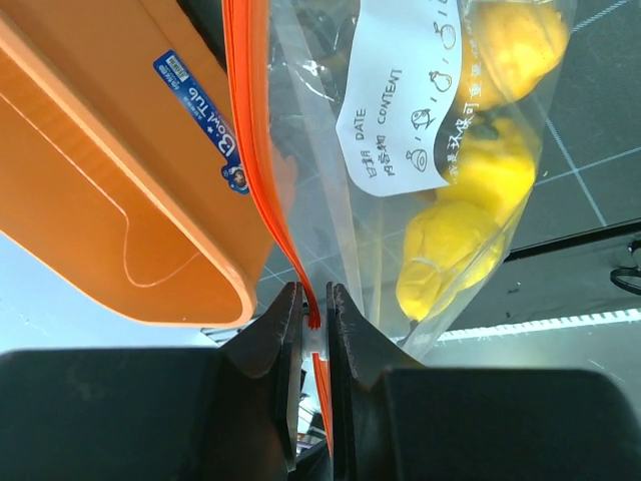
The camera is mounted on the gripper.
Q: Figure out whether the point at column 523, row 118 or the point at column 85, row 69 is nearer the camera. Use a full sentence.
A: Of the point at column 85, row 69 and the point at column 523, row 118, the one in front from the camera's view is the point at column 85, row 69.
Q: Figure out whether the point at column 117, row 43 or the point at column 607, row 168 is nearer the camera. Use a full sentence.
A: Of the point at column 607, row 168 and the point at column 117, row 43, the one in front from the camera's view is the point at column 117, row 43.
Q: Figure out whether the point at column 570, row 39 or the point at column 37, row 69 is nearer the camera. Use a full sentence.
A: Of the point at column 37, row 69 and the point at column 570, row 39, the one in front from the camera's view is the point at column 37, row 69.
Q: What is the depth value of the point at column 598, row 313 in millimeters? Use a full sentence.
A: The point at column 598, row 313 lies at roughly 428 mm from the camera.
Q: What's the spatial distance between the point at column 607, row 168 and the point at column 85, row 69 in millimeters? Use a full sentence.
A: Measured point to point, the point at column 607, row 168 and the point at column 85, row 69 are 380 mm apart.
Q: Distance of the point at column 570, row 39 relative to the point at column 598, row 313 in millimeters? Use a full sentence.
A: The point at column 598, row 313 and the point at column 570, row 39 are 307 mm apart.
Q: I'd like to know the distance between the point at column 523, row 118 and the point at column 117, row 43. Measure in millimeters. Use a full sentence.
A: A string stretched from the point at column 523, row 118 to the point at column 117, row 43 would measure 292 mm.
